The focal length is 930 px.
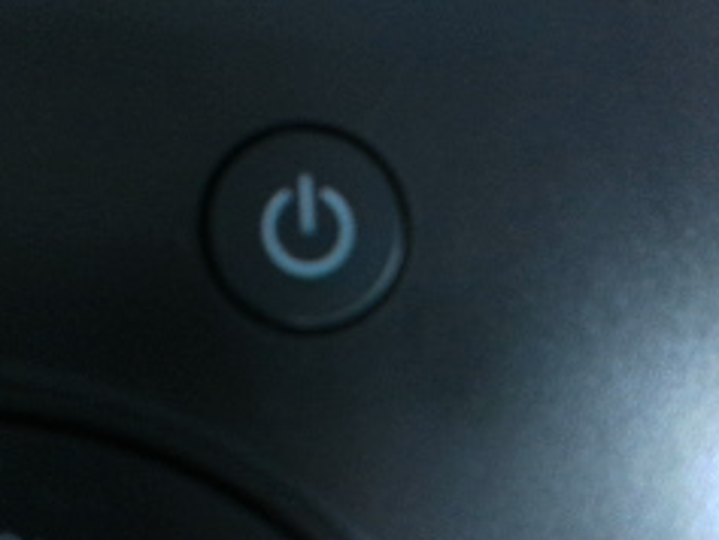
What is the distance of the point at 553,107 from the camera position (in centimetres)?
6.0

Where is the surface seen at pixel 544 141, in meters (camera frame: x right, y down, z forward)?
(0.012, -0.008, 0.059)

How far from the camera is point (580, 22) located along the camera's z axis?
0.199 feet

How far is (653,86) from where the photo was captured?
6.2 centimetres

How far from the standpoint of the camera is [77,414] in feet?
0.164

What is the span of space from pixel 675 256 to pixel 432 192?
0.017 meters

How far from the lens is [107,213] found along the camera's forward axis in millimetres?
52

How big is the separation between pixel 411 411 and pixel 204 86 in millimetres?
23

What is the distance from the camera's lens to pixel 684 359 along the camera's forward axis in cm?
6.0

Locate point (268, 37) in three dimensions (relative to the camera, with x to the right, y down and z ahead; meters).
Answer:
(-0.005, -0.014, 0.055)

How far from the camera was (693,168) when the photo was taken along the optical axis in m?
0.062

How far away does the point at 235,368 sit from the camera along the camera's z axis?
0.053 metres

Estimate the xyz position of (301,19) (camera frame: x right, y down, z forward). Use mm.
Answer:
(-3, -15, 56)

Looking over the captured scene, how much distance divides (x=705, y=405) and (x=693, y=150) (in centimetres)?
1.7

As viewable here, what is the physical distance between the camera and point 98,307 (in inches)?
2.02
